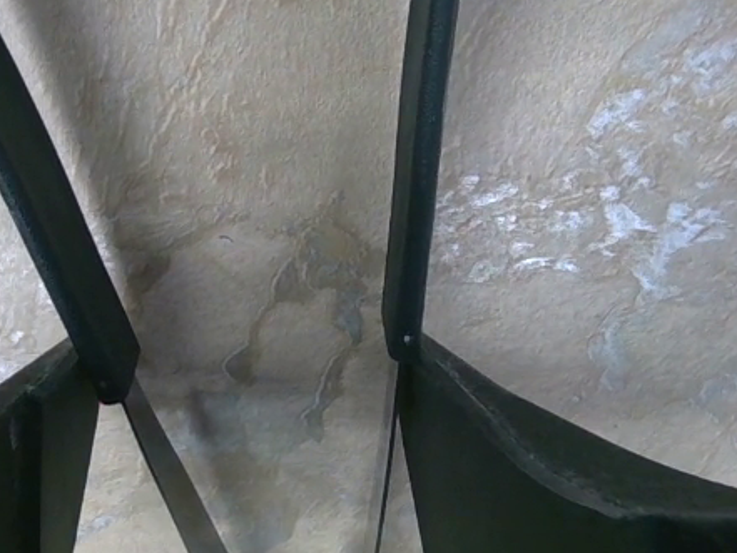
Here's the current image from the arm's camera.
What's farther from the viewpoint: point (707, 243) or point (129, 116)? point (707, 243)
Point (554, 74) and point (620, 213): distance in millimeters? 31 millimeters
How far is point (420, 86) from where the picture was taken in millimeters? 134 millimeters
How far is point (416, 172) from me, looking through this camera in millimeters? 138 millimeters
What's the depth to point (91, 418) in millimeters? 134 millimeters
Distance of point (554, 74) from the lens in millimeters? 138 millimeters
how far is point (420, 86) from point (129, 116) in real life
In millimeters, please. 54 millimeters
